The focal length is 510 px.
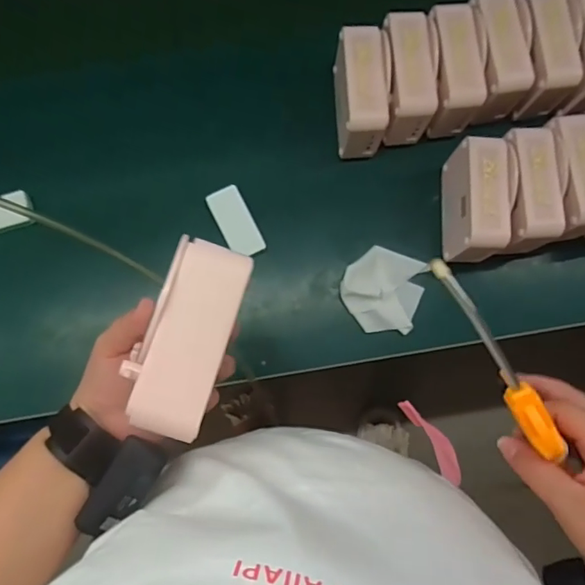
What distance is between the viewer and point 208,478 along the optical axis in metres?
0.334

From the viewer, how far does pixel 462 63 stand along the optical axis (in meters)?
0.570

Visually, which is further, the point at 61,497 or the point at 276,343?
the point at 276,343

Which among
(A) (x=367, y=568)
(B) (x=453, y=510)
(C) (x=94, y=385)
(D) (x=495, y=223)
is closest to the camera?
(A) (x=367, y=568)

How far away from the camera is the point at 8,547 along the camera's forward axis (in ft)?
1.085

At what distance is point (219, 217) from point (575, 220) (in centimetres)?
40.3

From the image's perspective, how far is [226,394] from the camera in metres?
1.240

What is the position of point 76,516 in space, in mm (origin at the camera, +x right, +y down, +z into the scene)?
(-152, 157, 355)

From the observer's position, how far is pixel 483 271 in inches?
24.78

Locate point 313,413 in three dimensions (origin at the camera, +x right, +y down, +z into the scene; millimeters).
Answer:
(53, 310, 1298)

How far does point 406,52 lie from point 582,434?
0.432 m

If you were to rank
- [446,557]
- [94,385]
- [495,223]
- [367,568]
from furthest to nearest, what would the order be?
[495,223], [94,385], [446,557], [367,568]

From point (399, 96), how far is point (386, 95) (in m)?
0.014

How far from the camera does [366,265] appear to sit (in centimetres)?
61.2

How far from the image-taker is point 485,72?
1.878ft

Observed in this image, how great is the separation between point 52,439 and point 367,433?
0.969 metres

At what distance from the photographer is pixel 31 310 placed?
934 millimetres

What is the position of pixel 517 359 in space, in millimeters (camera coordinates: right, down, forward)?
(738, 220, 1661)

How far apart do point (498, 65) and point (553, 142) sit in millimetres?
107

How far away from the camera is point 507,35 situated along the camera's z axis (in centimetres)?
57.6

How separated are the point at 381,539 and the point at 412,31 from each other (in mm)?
530

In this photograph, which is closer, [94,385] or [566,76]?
[94,385]

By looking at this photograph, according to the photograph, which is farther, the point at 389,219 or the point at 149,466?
the point at 389,219
